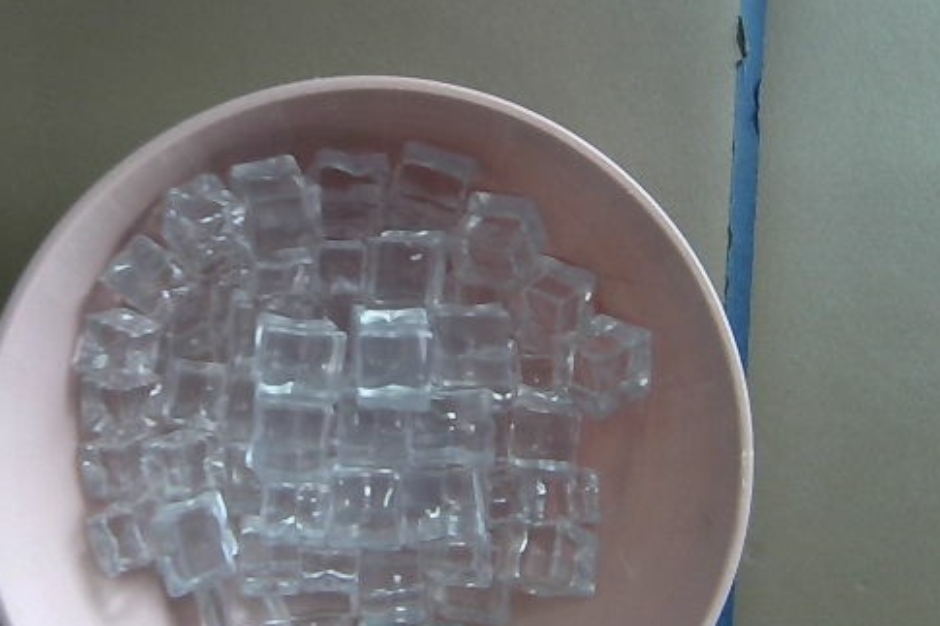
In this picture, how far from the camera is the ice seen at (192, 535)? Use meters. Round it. 0.27 m
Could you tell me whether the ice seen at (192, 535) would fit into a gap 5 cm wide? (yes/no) Yes
